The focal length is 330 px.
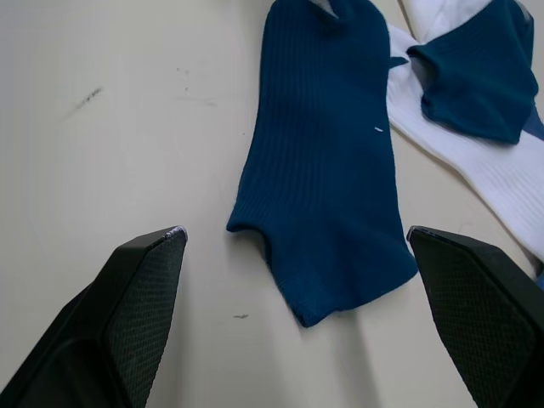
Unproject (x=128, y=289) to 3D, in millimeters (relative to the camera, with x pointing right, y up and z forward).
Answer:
(-28, -17, 64)

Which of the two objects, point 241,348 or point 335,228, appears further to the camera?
point 335,228

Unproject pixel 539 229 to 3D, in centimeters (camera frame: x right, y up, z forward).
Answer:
(18.0, -1.9, 22.1)

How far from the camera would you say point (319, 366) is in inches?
5.40

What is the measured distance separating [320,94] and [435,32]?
0.14 meters

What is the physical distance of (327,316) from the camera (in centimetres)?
14.5

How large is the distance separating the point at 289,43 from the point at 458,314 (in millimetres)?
167

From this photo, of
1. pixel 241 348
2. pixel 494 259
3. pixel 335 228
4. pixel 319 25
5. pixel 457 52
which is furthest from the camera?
pixel 457 52

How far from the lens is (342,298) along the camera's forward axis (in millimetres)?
149

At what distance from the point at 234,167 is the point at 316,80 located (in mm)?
75

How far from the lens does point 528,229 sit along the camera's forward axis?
0.22 metres

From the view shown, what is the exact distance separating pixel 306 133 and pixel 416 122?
0.09 m

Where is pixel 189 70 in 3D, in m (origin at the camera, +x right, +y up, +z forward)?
(-0.041, 0.066, 0.166)

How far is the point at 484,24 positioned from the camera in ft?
0.82

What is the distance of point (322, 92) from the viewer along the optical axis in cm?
18.5

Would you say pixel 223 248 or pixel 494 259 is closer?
pixel 494 259

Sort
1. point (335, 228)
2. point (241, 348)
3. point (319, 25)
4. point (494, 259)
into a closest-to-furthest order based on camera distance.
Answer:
point (494, 259) < point (241, 348) < point (335, 228) < point (319, 25)

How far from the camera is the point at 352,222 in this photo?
16.3 cm

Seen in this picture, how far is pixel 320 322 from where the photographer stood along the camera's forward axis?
0.14 m

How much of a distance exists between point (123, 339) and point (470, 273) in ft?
0.24

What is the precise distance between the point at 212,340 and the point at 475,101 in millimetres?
227

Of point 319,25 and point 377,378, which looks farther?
point 319,25

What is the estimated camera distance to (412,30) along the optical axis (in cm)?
25.4
